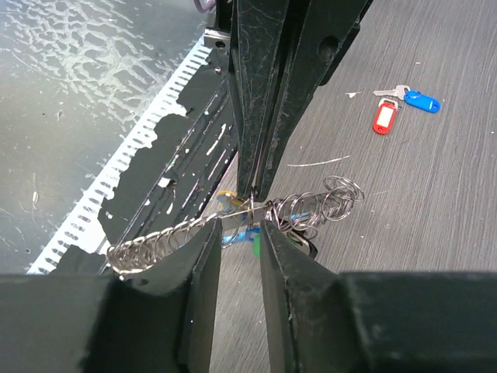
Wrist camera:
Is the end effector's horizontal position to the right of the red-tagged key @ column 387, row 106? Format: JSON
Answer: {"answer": false}
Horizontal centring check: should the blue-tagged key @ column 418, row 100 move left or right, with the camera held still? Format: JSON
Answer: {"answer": "left"}
